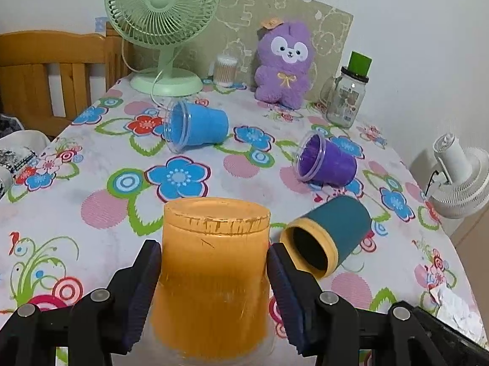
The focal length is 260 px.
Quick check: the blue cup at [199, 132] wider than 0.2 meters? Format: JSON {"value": false}
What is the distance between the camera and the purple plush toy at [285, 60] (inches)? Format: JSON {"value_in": 21.1}
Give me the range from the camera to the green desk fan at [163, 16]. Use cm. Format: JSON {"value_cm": 39.5}
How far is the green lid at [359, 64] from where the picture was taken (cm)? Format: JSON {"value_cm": 47.5}
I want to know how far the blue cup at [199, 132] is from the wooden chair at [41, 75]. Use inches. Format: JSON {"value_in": 25.5}
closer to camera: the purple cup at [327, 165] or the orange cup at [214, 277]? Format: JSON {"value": "orange cup"}
